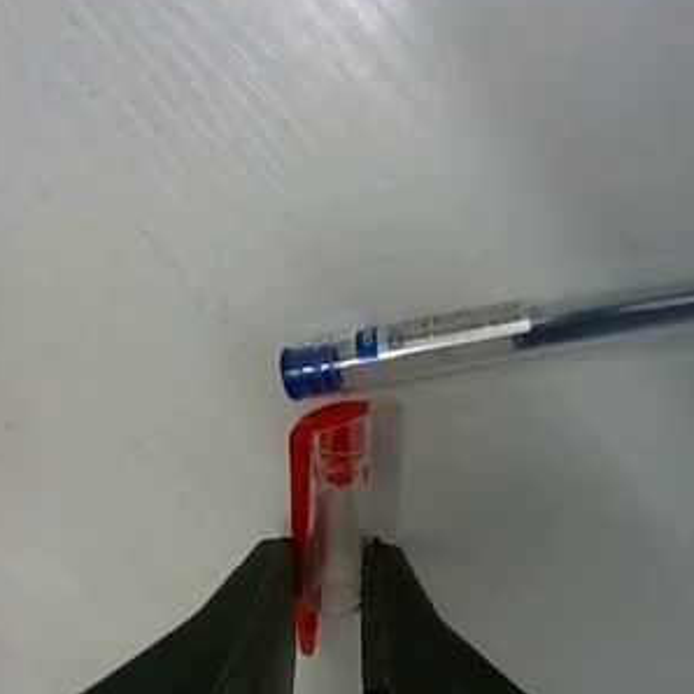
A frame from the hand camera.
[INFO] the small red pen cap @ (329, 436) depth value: 14.0 cm
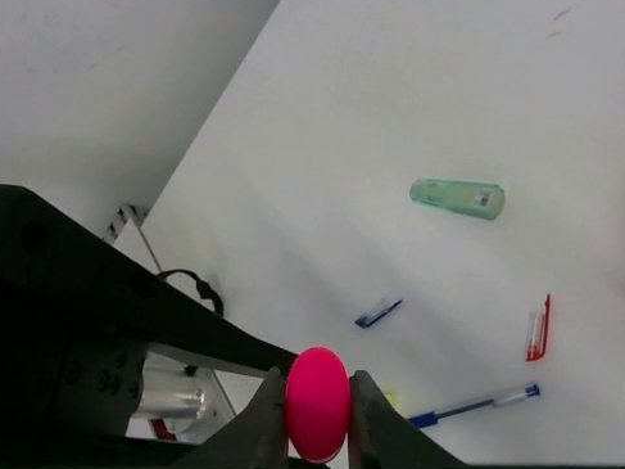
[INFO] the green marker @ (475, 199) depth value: 40.5 cm
